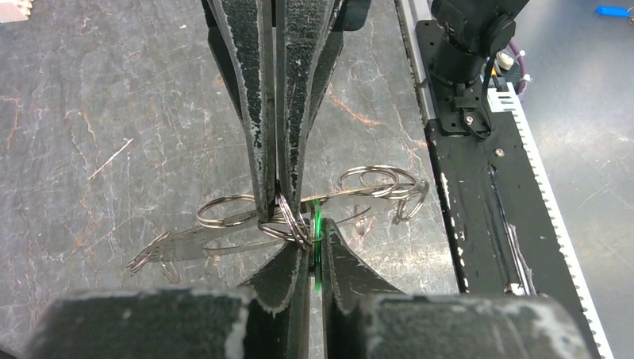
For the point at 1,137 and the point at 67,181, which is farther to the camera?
the point at 1,137

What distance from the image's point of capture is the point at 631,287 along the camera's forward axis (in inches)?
13.78

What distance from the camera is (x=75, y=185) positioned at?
1.314ft

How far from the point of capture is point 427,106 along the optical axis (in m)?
0.452

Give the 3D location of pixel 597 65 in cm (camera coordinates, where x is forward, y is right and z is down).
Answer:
(48.1, 39.9, -16.2)

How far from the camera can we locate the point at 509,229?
0.376 metres

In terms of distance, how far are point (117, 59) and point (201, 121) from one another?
0.563ft

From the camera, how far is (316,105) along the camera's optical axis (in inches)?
4.68

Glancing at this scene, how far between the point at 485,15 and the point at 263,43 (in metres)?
0.340

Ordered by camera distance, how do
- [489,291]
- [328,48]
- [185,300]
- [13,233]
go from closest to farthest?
1. [185,300]
2. [328,48]
3. [489,291]
4. [13,233]

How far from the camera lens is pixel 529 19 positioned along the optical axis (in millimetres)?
522

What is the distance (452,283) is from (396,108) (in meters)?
0.226

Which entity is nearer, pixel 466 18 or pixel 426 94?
pixel 466 18

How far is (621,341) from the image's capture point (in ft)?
1.075

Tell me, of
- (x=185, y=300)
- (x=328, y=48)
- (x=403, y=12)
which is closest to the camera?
(x=185, y=300)

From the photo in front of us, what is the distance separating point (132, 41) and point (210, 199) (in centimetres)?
28.9

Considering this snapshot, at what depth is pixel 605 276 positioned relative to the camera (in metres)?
0.355

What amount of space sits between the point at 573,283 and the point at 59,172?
0.587 m

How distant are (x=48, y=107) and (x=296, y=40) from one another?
509 millimetres

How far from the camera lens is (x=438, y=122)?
43.6 centimetres

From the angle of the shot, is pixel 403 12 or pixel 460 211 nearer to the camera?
pixel 460 211

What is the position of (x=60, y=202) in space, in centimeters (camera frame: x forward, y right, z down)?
(39.1, -29.3, 2.7)

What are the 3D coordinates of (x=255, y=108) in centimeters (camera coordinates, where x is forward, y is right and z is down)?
(8.6, -1.5, -1.8)
